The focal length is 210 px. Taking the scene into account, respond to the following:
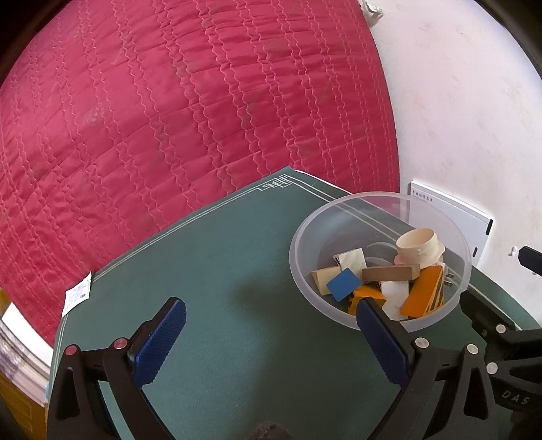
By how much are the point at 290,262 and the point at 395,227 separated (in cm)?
17.1

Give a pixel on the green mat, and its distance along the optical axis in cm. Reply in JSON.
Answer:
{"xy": [220, 271], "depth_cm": 30.6}

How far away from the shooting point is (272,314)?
8.88 inches

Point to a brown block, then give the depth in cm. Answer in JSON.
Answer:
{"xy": [386, 273], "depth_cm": 18.2}

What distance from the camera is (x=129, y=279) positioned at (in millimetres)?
356

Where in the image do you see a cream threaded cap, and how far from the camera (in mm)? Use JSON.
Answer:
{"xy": [418, 247], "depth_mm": 175}

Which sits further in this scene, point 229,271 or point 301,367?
point 229,271

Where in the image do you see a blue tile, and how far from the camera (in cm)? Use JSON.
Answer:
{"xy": [343, 283], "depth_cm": 19.3}

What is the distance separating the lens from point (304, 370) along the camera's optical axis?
165 millimetres

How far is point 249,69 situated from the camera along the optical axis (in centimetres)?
38.7

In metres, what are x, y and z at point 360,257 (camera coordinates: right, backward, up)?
(0.098, -0.217, -0.022)

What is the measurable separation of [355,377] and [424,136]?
816mm

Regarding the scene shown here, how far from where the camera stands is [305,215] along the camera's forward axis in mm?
359

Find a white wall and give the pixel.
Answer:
(457, 102)

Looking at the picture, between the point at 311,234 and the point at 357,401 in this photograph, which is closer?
the point at 357,401

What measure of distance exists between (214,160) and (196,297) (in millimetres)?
335

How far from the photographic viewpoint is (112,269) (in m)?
0.409

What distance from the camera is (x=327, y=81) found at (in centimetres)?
46.4

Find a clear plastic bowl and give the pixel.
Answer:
(305, 237)

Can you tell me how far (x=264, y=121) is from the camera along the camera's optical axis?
0.469 m

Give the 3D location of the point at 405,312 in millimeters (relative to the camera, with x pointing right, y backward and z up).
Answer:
(123, -155, -69)

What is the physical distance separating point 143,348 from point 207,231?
36.2 centimetres

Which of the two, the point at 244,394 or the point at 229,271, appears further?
the point at 229,271
